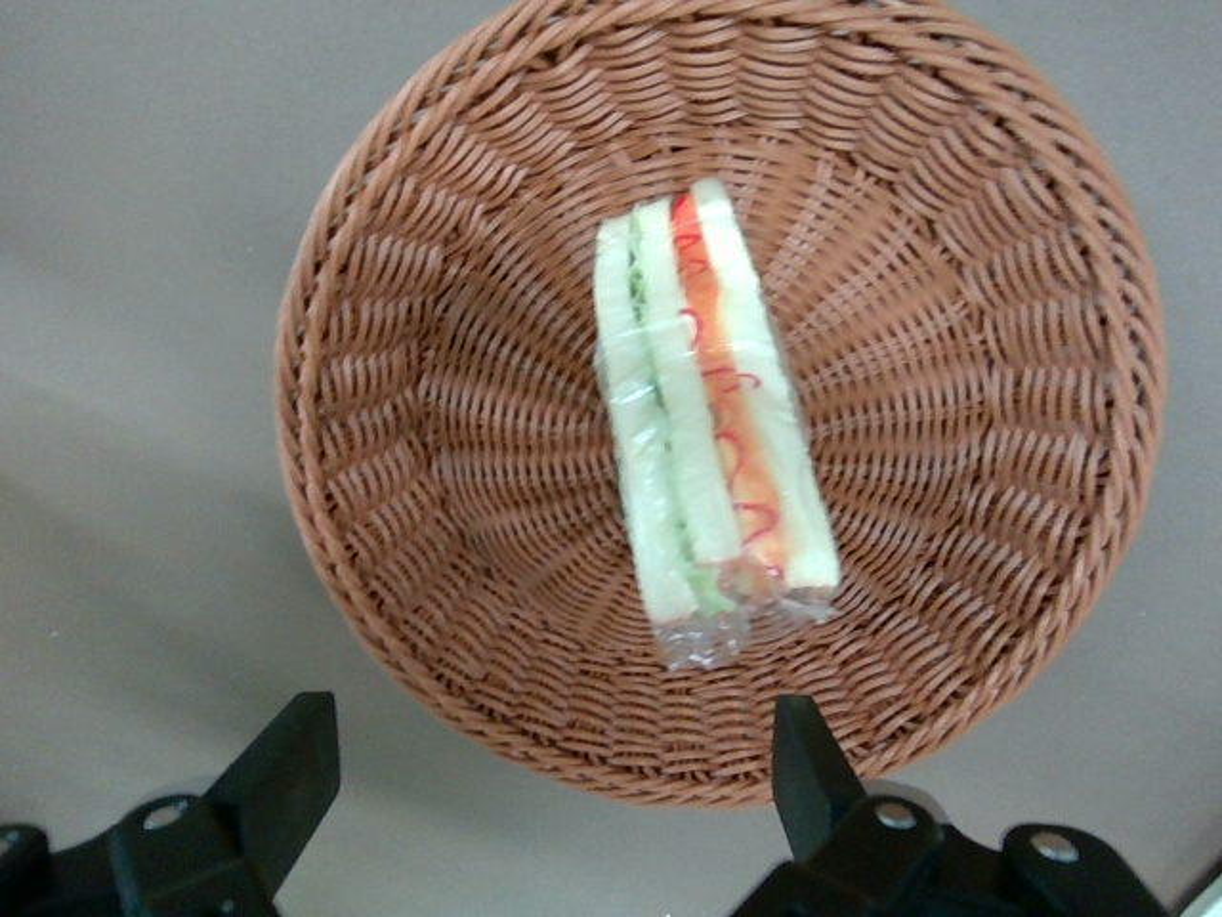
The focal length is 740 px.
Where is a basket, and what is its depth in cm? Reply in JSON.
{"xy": [442, 381], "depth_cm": 29.5}
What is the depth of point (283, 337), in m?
0.248
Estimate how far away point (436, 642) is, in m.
0.296
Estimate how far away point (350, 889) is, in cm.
41.1
